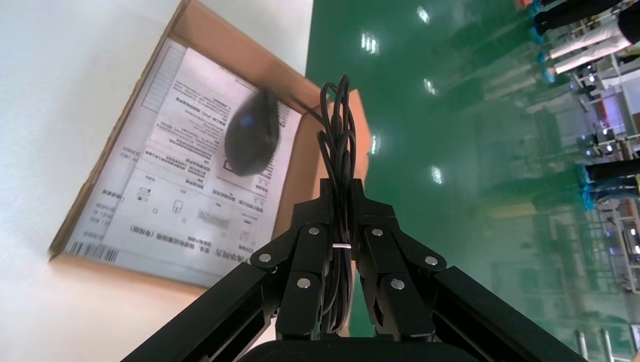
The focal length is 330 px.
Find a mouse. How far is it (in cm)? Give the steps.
Position in the image: (252, 142)
Endpoints: (252, 94), (252, 174)
Size in pixels = 174 − 94 = 80 px
Actual size ≈ 8.4 cm
Depth = focal length × actual size ÷ size in pixels = 330 × 8.4 ÷ 80 = 34.6 cm
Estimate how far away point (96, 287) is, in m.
0.24
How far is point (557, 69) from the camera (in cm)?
360.1
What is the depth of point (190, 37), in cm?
31.2
